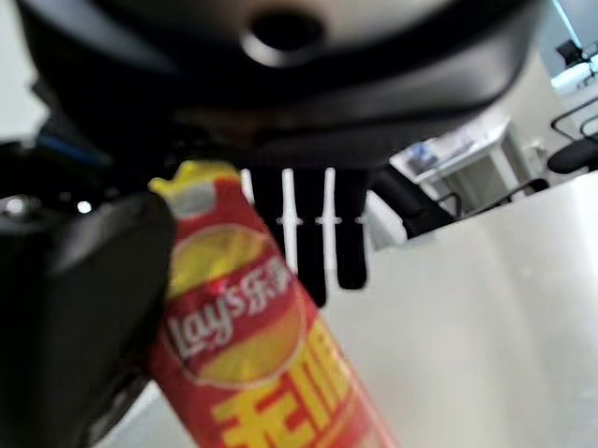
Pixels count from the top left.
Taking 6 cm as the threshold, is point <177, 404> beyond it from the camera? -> yes
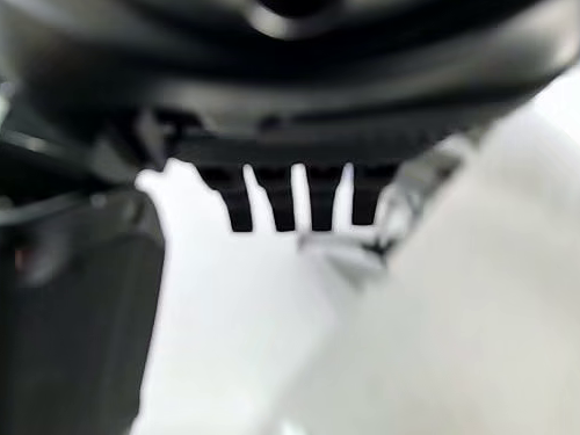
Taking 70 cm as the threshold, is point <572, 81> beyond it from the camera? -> no
